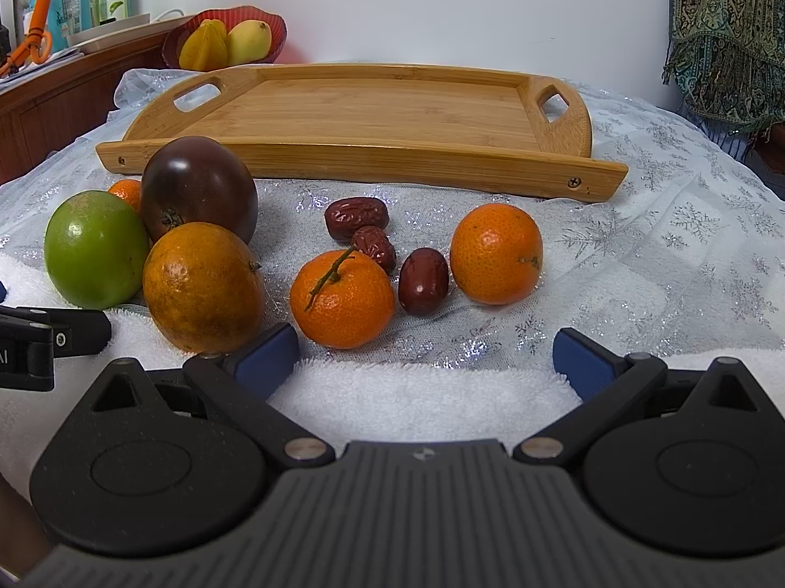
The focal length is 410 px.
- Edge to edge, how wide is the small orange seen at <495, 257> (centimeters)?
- Around 3.7 centimeters, I'd say.
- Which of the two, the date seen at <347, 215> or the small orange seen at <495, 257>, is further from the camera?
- Farther: the date
